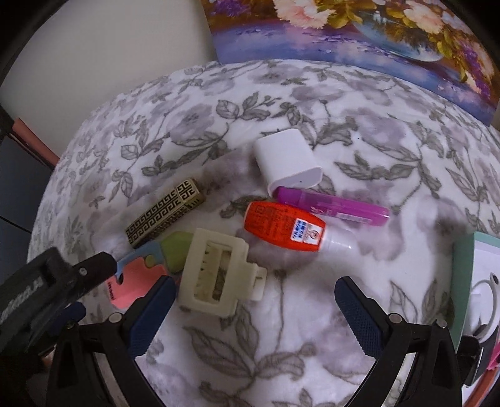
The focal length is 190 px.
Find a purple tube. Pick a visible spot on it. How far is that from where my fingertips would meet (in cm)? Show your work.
Where the fingertips would meet: pixel (255, 273), depth ≈ 12.9 cm
Purple tube: pixel (334, 207), depth ≈ 12.0 cm
Forward = object depth - fingertip depth = 12.0 - 12.9 = -0.9 cm
Right of the fingertips ≈ 5.3 cm
Down from the fingertips ≈ -4.5 cm
Total distance = √(forward² + right² + down²) = √((-0.9)² + 5.3² + (-4.5)²) = 7.0 cm
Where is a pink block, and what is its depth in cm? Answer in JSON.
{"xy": [134, 288], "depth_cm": 12.3}
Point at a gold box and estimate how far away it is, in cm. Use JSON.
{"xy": [166, 216], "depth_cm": 14.5}
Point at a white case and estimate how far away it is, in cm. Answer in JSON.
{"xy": [287, 161], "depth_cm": 12.7}
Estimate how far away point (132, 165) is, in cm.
20.0
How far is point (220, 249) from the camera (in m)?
0.12
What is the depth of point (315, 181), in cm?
13.8
